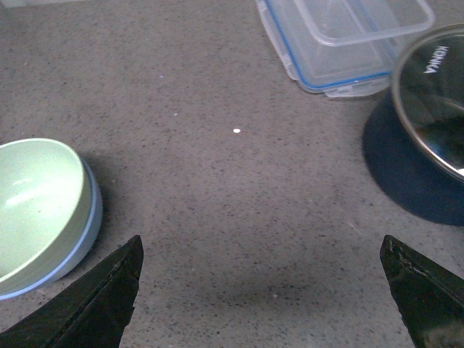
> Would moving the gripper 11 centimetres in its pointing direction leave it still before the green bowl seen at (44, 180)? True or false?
true
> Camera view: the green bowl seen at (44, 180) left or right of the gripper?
left
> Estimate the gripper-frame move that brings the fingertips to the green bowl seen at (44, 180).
left: 18.8 centimetres; down: 7.0 centimetres; forward: 15.8 centimetres
